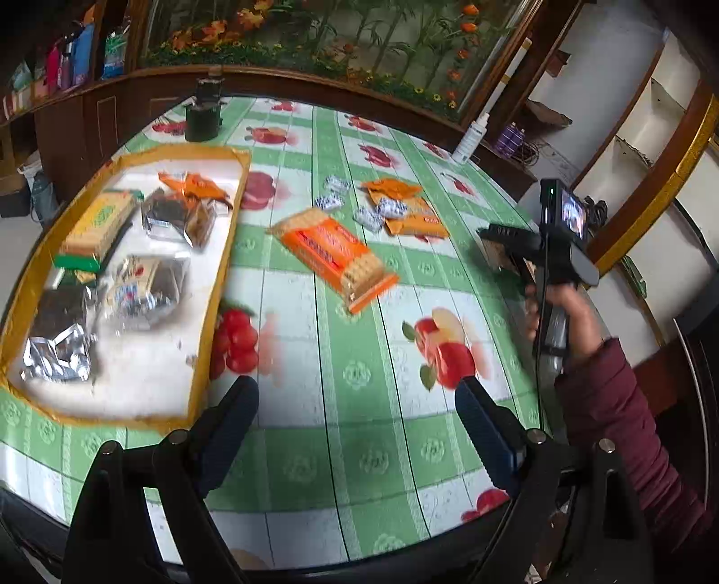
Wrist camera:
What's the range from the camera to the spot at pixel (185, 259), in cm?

The estimated depth of the spot at pixel (185, 259) from the camera is 20.6 cm.

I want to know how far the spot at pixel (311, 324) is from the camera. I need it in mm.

The distance from the camera to the spot at pixel (311, 324) is 221 mm.

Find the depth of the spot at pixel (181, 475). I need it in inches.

From the lens, the spot at pixel (181, 475) is about 2.0 in away.

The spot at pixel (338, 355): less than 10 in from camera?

Yes.

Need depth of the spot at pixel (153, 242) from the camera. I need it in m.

The spot at pixel (153, 242) lies at roughly 0.205 m from the camera.

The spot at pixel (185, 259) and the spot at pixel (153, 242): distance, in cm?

The actual distance between the spot at pixel (185, 259) and the spot at pixel (153, 242) is close to 4.6 cm.

